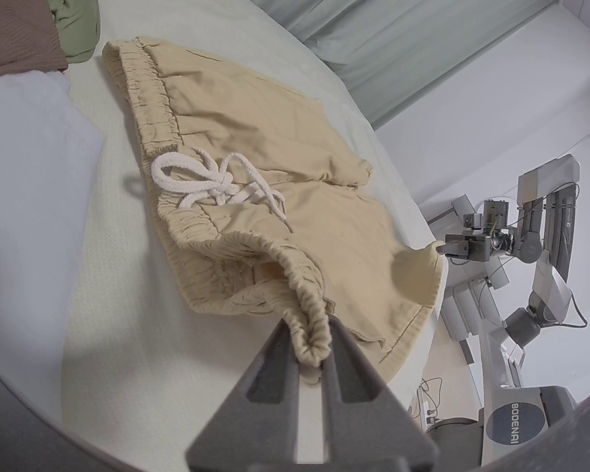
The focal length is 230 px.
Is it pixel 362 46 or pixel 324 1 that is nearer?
pixel 324 1

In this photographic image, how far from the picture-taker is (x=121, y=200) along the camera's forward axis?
0.387 feet

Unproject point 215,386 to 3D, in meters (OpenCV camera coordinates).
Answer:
(-0.044, 0.086, 0.114)

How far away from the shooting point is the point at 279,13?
847mm

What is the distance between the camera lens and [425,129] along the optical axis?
1761 millimetres

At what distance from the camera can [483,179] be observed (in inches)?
77.59

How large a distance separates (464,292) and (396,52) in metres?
2.295

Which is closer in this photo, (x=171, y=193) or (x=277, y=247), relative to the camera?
(x=277, y=247)

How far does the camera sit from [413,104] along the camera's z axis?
1.760 meters

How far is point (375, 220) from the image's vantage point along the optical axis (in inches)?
15.72

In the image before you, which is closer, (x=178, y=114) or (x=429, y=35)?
(x=178, y=114)

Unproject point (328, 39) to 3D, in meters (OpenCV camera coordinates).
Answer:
(0.195, -1.166, 1.033)

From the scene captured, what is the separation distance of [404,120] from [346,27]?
3.840 ft

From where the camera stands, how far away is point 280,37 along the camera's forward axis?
0.655m

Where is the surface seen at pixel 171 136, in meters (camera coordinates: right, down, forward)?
(-0.090, -0.069, 0.140)

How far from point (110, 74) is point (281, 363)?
9.32 inches

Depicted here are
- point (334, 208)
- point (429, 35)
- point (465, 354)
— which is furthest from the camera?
point (465, 354)

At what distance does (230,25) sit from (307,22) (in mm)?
925

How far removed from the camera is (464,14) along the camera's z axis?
2.913 ft

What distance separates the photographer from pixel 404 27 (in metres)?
1.008

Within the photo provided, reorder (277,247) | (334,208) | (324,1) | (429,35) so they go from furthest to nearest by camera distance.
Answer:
(429,35)
(324,1)
(334,208)
(277,247)

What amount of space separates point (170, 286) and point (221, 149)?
0.369ft

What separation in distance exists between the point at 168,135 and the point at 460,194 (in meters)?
2.811
